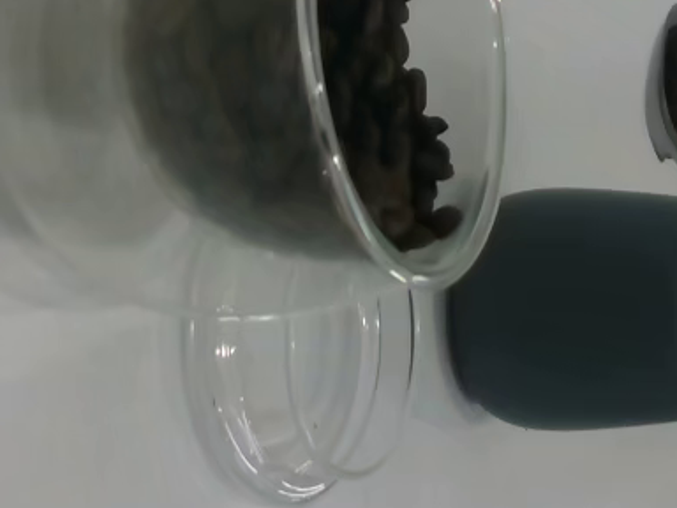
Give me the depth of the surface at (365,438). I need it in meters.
0.342
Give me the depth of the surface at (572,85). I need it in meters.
0.553
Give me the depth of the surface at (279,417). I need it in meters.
0.298
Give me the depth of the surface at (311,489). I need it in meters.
0.312
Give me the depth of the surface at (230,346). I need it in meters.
0.278
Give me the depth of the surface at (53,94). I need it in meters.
0.225
